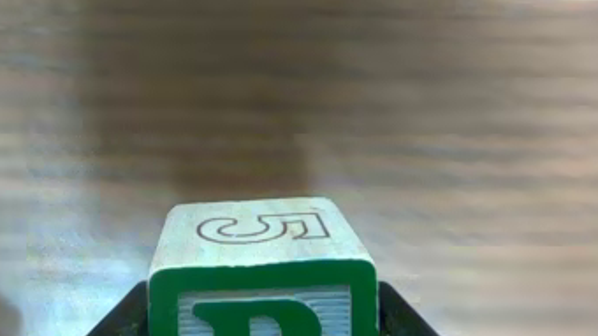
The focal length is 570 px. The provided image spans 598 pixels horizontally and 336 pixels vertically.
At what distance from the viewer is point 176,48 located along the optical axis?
0.121 meters

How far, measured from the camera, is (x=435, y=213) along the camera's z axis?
0.452ft

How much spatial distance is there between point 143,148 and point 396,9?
2.53 inches

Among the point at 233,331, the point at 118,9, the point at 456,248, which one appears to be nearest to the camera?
the point at 233,331

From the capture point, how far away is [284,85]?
4.97 inches

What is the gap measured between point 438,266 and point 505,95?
0.141ft

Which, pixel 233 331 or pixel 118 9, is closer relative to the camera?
pixel 233 331

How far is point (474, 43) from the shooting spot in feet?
0.430

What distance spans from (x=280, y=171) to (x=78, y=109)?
0.047 metres

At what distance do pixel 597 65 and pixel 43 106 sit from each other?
0.127m

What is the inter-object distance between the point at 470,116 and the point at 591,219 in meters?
0.040

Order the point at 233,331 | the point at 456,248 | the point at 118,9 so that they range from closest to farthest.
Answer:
1. the point at 233,331
2. the point at 118,9
3. the point at 456,248

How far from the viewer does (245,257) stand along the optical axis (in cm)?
7.9

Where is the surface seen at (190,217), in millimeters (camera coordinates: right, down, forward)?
(-18, 8, 95)

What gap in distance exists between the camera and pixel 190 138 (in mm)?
125

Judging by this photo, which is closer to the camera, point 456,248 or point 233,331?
point 233,331

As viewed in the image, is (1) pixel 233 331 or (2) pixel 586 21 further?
(2) pixel 586 21

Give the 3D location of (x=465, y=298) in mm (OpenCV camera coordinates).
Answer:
(39, 31, 143)

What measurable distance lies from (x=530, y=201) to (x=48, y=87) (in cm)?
11.4

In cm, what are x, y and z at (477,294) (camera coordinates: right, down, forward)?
(4.2, 3.0, 14.3)

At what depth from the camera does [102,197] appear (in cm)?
12.5

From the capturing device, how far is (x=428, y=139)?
0.439ft

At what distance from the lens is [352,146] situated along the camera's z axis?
0.132 meters
